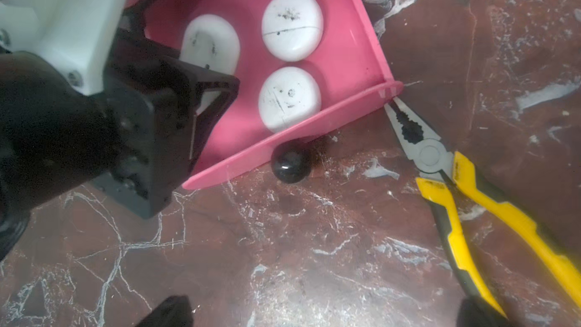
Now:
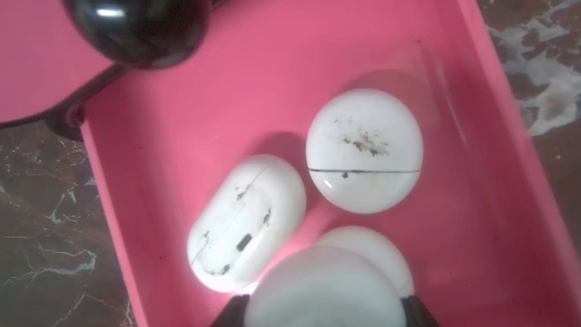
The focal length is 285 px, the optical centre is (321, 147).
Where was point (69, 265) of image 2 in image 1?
hidden
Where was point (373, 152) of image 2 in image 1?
[292, 18]
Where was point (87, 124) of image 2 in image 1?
[147, 26]
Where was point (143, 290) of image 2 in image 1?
hidden
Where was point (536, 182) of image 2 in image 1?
[360, 10]
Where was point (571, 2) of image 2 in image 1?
out of view
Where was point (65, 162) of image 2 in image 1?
hidden
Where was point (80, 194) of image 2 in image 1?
hidden
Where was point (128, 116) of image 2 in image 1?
[168, 30]
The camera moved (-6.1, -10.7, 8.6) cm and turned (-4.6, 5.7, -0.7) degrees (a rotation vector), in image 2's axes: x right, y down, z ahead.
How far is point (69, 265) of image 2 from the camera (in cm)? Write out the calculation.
Same point in image 1: hidden, so can't triangulate
Estimated depth ≈ 19.3 cm
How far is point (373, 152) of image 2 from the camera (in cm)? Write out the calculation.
Same point in image 1: (292, 18)
Lens distortion: small, but non-square pixels can throw off triangulation
Estimated depth ≈ 11.2 cm
